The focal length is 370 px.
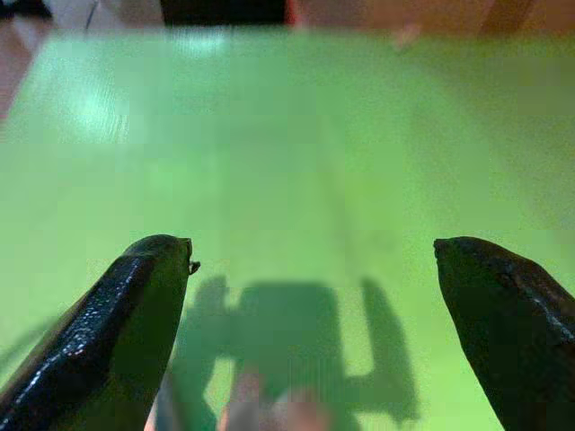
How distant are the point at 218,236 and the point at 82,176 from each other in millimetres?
96

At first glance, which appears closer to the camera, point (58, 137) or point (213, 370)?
point (213, 370)

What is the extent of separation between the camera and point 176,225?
7.97 inches

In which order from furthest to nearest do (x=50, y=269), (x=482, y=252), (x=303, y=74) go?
(x=303, y=74) > (x=50, y=269) > (x=482, y=252)

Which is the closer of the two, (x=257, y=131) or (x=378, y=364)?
(x=378, y=364)

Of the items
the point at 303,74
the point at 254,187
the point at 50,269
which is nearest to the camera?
the point at 50,269

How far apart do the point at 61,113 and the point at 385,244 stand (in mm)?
238

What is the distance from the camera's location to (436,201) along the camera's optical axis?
0.232 m

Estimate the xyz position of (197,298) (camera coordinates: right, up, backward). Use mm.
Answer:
(-44, -42, -176)

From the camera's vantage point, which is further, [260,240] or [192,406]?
[260,240]

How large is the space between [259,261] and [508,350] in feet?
0.439

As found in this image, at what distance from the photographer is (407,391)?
0.520 feet

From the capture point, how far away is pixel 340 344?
16.9cm

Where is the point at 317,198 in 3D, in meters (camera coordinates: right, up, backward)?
(0.019, 0.008, -0.224)

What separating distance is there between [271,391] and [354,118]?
20.4 cm

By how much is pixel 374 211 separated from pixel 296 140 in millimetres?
77

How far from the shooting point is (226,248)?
196 mm

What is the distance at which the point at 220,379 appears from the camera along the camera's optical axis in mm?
153

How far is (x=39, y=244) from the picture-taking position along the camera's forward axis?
7.45 inches

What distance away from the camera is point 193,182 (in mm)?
223

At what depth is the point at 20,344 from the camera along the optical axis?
6.23 inches

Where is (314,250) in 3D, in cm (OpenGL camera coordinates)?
(1.5, -2.1, -20.0)

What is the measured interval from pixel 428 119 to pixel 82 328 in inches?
11.26
